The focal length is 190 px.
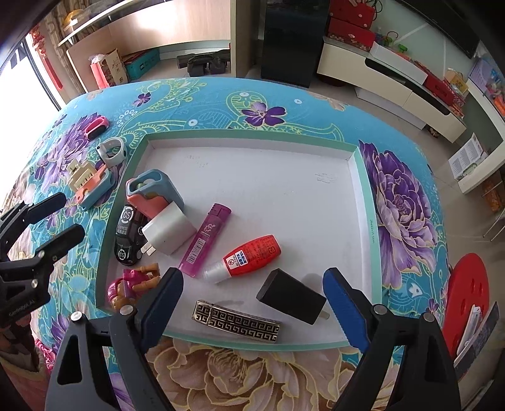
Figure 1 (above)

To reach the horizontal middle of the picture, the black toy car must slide right.
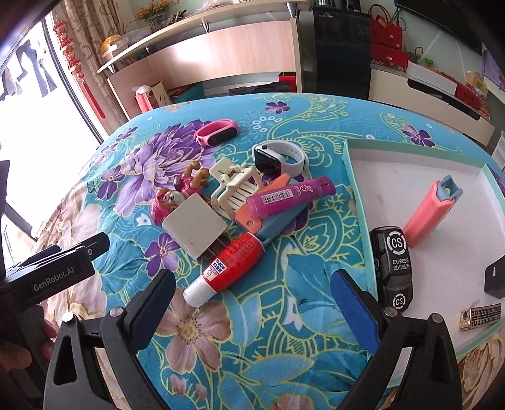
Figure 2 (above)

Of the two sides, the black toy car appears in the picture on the right.
